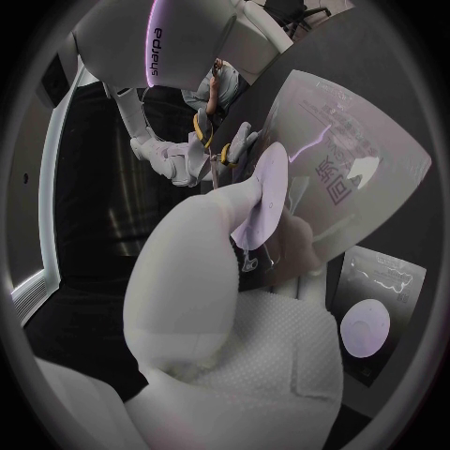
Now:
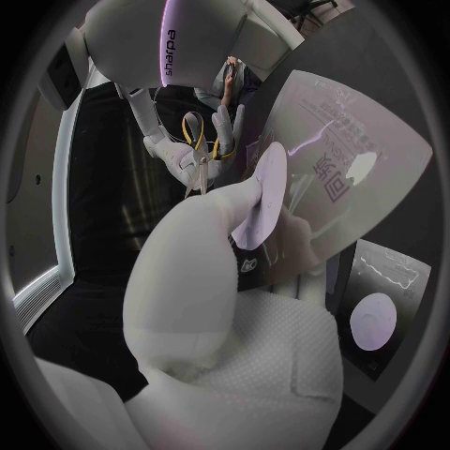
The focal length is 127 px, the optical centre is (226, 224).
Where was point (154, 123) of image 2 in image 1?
[141, 124]
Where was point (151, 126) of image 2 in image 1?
[138, 127]
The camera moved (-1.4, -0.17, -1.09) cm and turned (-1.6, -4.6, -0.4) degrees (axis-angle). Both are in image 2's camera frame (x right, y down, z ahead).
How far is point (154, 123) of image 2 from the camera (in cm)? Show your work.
Match in image 1: (141, 124)
Lens distortion: too large to triangulate
Depth by eye ~ 36.7 cm
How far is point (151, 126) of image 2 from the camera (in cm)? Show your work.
Match in image 1: (138, 127)
Lens distortion: too large to triangulate
Depth by eye ~ 36.5 cm
